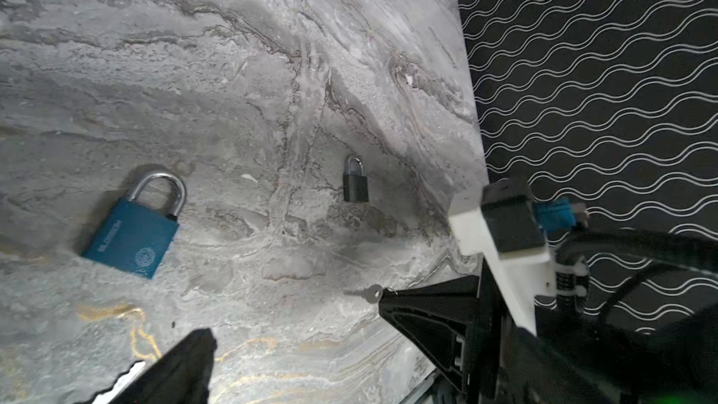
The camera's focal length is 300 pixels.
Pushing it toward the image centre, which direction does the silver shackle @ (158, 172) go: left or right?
right
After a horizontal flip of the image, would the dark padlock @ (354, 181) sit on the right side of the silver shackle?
no
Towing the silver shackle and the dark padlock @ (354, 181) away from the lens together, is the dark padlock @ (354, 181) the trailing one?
no
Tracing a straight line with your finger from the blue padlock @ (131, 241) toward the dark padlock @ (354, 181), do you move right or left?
right
